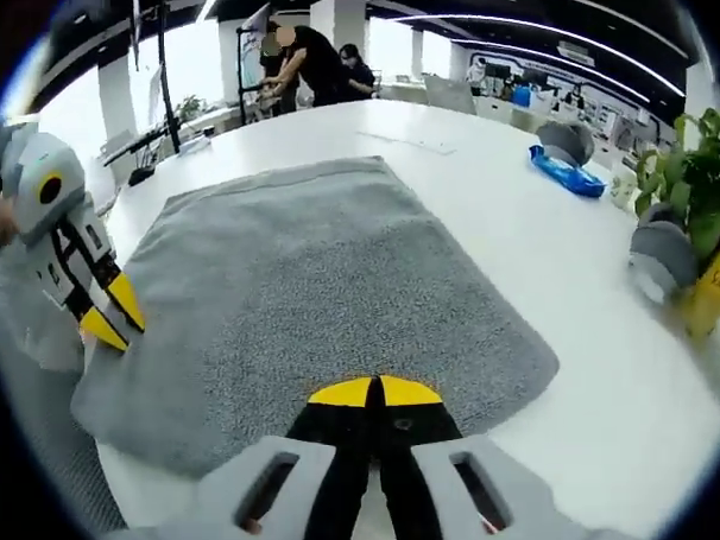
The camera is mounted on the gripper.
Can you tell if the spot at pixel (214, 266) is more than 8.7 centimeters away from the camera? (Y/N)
Y
